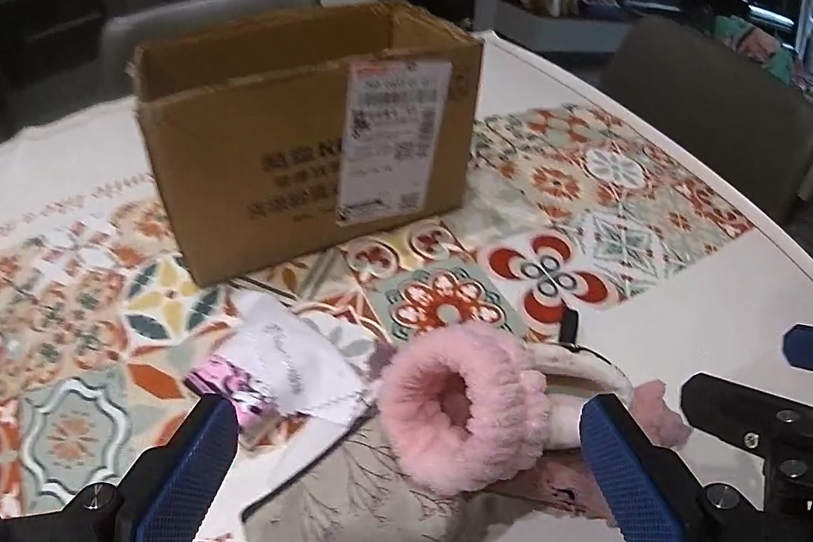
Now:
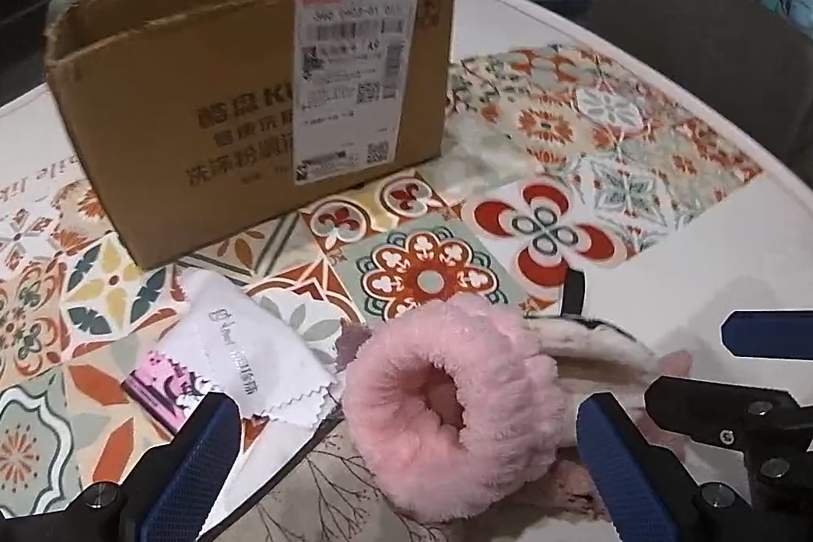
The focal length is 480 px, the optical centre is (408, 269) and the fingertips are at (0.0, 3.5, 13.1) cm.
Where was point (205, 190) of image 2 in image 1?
[262, 224]
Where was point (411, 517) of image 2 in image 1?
[425, 494]
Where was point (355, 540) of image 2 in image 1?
[378, 511]
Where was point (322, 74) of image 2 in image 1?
[368, 133]
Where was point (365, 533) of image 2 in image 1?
[386, 506]
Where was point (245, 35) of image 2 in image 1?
[307, 97]
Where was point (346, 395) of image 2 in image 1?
[377, 397]
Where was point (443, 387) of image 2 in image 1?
[455, 395]
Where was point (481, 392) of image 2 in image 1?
[486, 389]
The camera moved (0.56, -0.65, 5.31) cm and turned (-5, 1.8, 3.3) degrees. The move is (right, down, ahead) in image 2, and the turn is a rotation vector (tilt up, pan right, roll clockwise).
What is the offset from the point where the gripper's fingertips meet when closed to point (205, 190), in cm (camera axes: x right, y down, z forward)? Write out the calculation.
Match in image 1: (262, 224)
Lens distortion: too large to triangulate
Depth ~ 26.2 cm
Right of the camera ~ -11.9 cm
Down from the camera ~ -4.6 cm
From the fingertips = (right, down, depth) - fingertips = (-11.9, -4.6, 26.2) - (0.0, 3.5, 13.1) = (-11.9, -8.1, 13.1) cm
Between the fingers? no
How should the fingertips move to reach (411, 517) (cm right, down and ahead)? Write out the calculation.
Match in image 1: (425, 494)
Lens distortion: large, but it has little effect on this depth
Corrected for the turn = (425, 494) rotated by (5, -1.8, -3.3) degrees = (421, 444)
Parallax in y = 444 - 517 = -73 px
Pixels from centre = 444 - 269 = 175 px
Depth = (focal length * move down - pixels from centre * move ahead) / parallax = (480 * (-0.65) - 175 * 5.31) / (-73) = (-312 - 929.25) / (-73) = -1241.25 / (-73) = 17.0 cm
Right of the camera ~ 0.1 cm
Down from the camera ~ 9.7 cm
From the fingertips = (right, down, depth) - fingertips = (0.1, 9.7, 17.0) - (0.0, 3.5, 13.1) = (0.1, 6.2, 3.9) cm
Between the fingers? no
